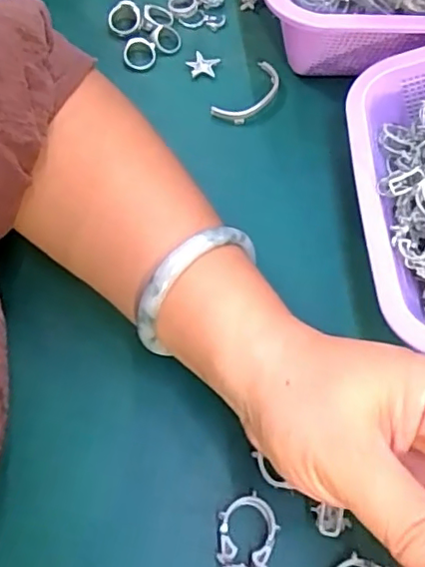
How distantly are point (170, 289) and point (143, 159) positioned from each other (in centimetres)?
7.0

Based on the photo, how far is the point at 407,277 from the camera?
302mm

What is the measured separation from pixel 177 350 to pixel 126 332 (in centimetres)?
5.9

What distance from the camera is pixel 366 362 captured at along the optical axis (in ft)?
0.725

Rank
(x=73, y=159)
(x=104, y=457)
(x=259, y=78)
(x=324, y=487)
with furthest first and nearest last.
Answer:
(x=259, y=78), (x=104, y=457), (x=73, y=159), (x=324, y=487)

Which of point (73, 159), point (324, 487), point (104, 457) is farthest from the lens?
point (104, 457)

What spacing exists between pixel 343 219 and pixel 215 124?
0.362ft

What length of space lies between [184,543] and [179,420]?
0.168 ft

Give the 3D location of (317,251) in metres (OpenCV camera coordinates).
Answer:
(0.066, -0.022, 0.360)

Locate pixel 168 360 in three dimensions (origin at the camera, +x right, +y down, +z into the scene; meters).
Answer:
(-0.022, 0.037, 0.321)

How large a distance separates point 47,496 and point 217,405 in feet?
0.283

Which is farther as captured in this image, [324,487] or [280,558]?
[280,558]

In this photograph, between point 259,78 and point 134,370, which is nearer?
point 134,370

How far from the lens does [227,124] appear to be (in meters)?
0.389

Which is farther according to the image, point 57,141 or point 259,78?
point 259,78

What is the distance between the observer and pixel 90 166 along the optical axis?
0.274m

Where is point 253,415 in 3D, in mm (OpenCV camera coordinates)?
(16, 47, 235)

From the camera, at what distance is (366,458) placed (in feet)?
0.669

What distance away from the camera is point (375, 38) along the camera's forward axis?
34.6cm

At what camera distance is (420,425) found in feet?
0.696

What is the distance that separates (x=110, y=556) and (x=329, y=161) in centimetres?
25.0

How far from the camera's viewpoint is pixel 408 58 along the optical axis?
333 mm

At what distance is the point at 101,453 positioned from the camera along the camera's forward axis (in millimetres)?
307
